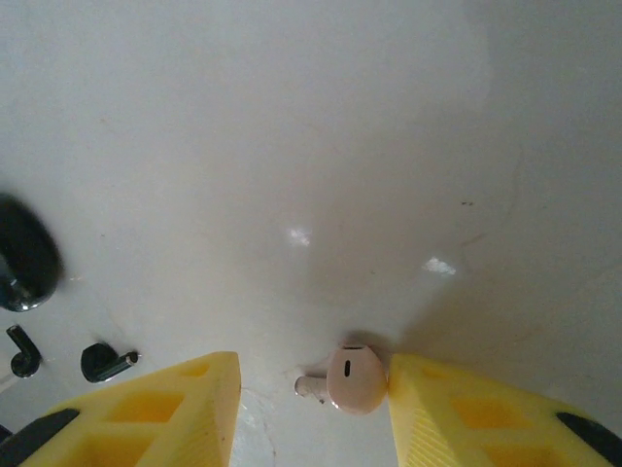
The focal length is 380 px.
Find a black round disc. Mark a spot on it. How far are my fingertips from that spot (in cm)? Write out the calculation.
Where the fingertips would meet: pixel (314, 370), depth ≈ 9.4 cm
Black round disc: pixel (24, 253), depth ≈ 14.1 cm
Forward = object depth − fingertip depth = 14.1 − 9.4 = 4.7 cm
Right of the fingertips ≈ -10.7 cm
Down from the fingertips ≈ -2.6 cm
Total distance = √(forward² + right² + down²) = √(4.7² + (-10.7)² + (-2.6)²) = 12.0 cm
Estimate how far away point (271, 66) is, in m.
0.075
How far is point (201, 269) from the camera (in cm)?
11.5
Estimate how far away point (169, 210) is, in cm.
10.9
